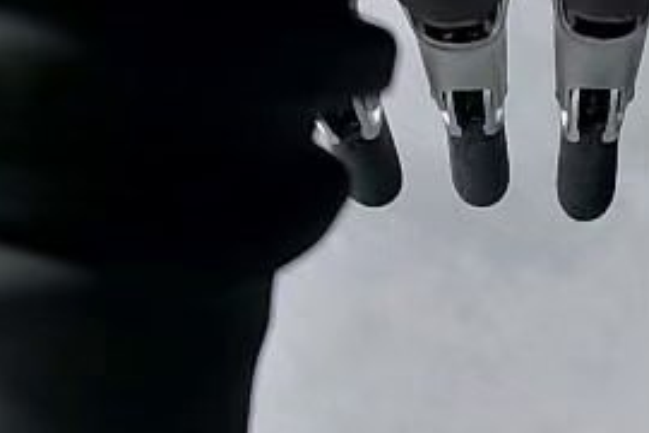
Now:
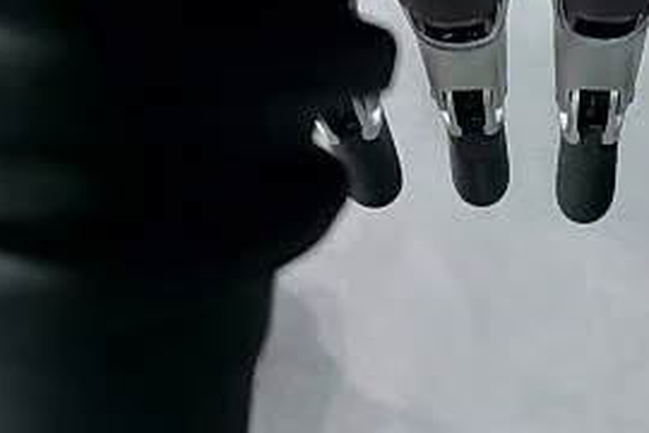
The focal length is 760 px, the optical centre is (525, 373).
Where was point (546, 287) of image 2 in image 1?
[358, 334]
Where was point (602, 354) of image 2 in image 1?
[417, 386]
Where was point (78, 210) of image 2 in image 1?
on the gripper
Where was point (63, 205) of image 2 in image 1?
on the gripper
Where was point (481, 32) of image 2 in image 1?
on the gripper
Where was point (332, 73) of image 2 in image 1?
on the gripper
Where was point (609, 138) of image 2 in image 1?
on the gripper
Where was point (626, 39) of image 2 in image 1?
on the gripper
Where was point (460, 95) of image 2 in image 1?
on the gripper
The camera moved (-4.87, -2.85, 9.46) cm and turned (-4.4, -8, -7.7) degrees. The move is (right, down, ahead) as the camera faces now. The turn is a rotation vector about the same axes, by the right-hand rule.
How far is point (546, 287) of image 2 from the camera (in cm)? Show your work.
In image 1: (358, 334)
Lens distortion: small
Corrected for the turn = (358, 334) rotated by (4.4, 8, 7.7) degrees = (476, 262)
Parallax in x = 476 − 546 = -70 px
Pixels from centre = 476 − 525 = -49 px
Depth = (focal length × move right − pixels from centre × move ahead) ÷ parallax = (760 × (-4.87) − (-49) × 9.46) ÷ (-70) = (-3701.2 − (-463.54)) ÷ (-70) = -3237.66 ÷ (-70) = 46.3 cm
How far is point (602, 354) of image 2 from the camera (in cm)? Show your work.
In image 1: (417, 386)
Lens distortion: small
Corrected for the turn = (417, 386) rotated by (4.4, 8, 7.7) degrees = (527, 320)
Parallax in x = 527 − 602 = -75 px
Pixels from centre = 527 − 525 = 2 px
Depth = (focal length × move right − pixels from centre × move ahead) ÷ parallax = (760 × (-4.87) − 2 × 9.46) ÷ (-75) = (-3701.2 − 18.92) ÷ (-75) = -3720.12 ÷ (-75) = 49.6 cm
